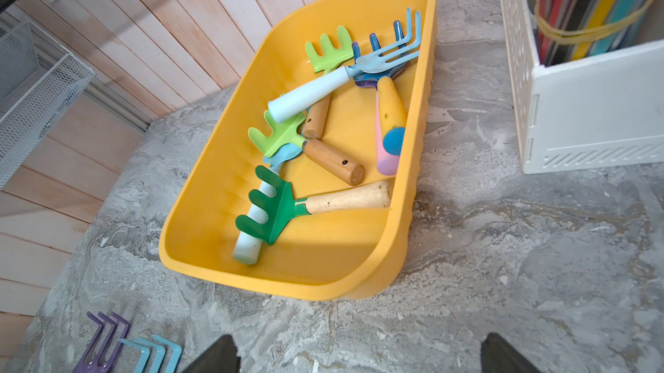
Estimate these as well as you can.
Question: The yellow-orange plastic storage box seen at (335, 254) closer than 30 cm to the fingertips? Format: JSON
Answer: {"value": true}

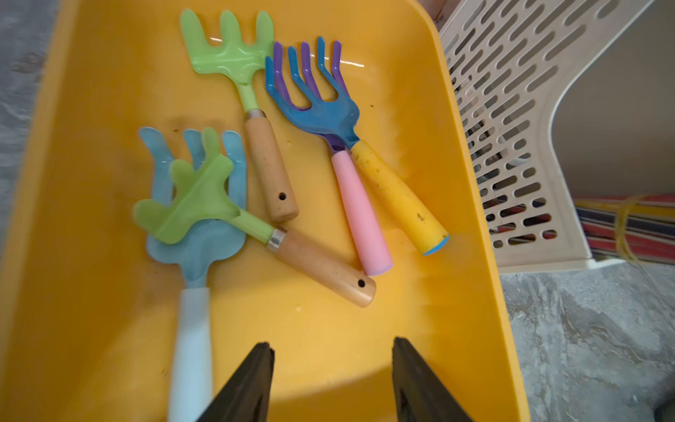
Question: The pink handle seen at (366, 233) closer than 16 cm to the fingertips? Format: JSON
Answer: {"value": true}

